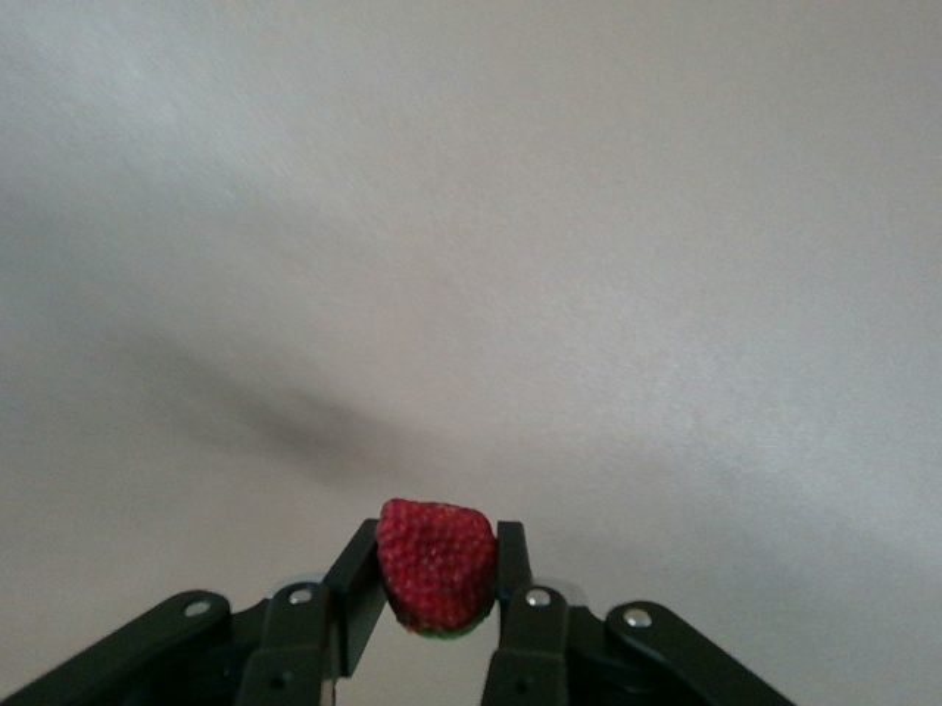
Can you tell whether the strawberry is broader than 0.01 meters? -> Yes.
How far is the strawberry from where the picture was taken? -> 0.127 meters.
